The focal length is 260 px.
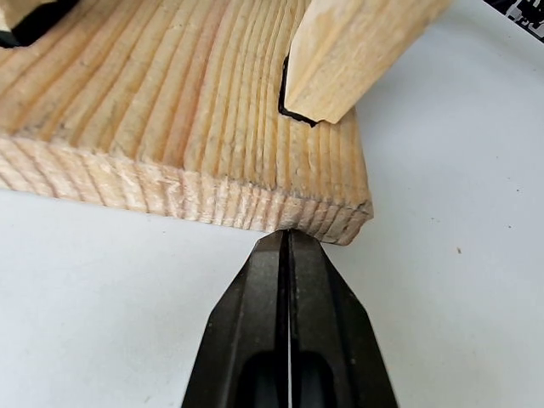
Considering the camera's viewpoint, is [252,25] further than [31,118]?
Yes

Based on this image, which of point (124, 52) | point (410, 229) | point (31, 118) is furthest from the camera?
point (410, 229)

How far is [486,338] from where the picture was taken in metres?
0.094

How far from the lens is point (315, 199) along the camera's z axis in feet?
0.264

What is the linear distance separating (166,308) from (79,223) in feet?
0.139

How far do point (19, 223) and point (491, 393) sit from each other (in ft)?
0.540

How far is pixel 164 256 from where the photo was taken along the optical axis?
8.9 cm

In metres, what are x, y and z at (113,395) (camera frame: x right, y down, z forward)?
(-0.044, 0.046, 0.068)

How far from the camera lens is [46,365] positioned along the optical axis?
6.8 cm

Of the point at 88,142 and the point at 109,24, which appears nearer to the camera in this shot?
the point at 88,142

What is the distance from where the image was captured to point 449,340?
0.090 meters

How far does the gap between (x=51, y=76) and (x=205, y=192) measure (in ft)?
0.186

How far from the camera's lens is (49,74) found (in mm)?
77

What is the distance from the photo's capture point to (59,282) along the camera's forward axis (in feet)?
0.257

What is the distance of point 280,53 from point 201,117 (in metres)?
0.055

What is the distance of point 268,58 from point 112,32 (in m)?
0.057

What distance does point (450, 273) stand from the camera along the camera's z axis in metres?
0.105

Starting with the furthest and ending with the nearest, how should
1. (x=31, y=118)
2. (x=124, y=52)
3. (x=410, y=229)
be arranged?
(x=410, y=229)
(x=124, y=52)
(x=31, y=118)

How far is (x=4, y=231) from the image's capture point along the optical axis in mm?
81

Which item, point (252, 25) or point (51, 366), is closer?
point (51, 366)

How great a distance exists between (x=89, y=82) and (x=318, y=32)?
7.2 cm

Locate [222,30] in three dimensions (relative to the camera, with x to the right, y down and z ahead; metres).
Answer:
(-0.025, -0.080, 0.108)

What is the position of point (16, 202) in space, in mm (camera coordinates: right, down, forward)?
(-89, -6, 86)
